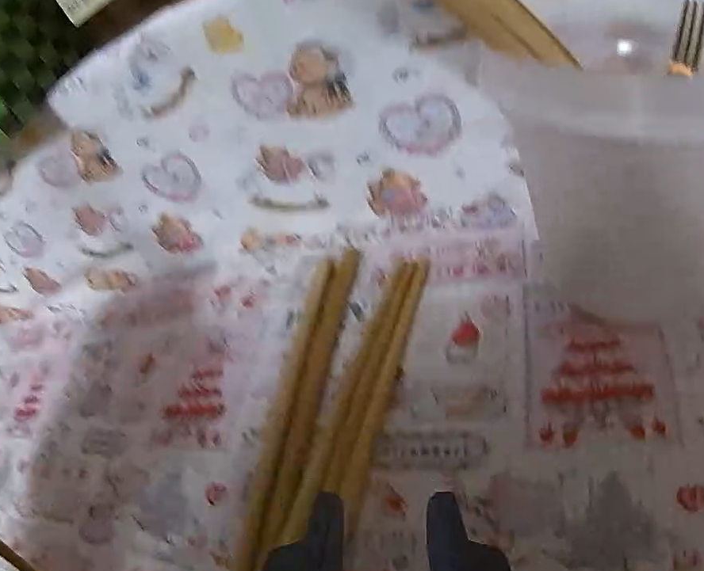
I'd like the distance from the camera to the spot at pixel (x=258, y=484). Use millimetres.
175 millimeters.
The spot at pixel (x=103, y=136) vs the spot at pixel (x=238, y=493): is the first one nearer the camera? True or false?
False.
How far from the camera would you say the spot at pixel (x=645, y=435) is? Use millimetres.
133 millimeters.
Which one is deeper in the image, the spot at pixel (x=163, y=546) or the spot at pixel (x=173, y=259)?
The spot at pixel (x=173, y=259).
Could you tell me how far apart the spot at pixel (x=173, y=259) and the spot at pixel (x=103, y=136) really are? Use millimetres.
97 millimeters.
The spot at pixel (x=483, y=350) is how far from the camera? Use millimetres.
181 millimeters.
Give the 3D distance separating the spot at pixel (x=238, y=493) and the spot at pixel (x=163, y=546). Use millimetres.
43 millimeters.
